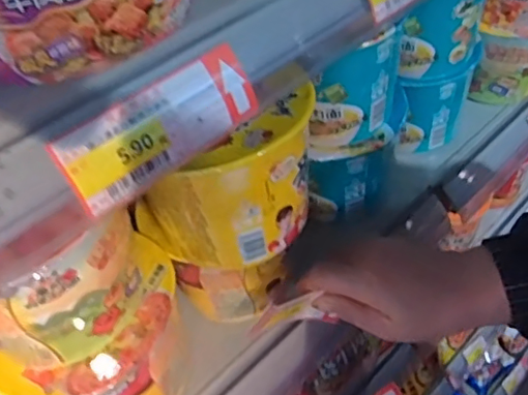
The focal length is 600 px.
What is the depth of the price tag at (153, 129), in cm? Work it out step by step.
Opposite edges: (71, 186), (248, 79)
True span ≈ 9.2 cm
Apparent span = √((248 - 71)² + (186 - 79)²) = 207 px
Distance = focal length · true span / apparent span = 600 · 9.2 / 207 = 26.7 cm
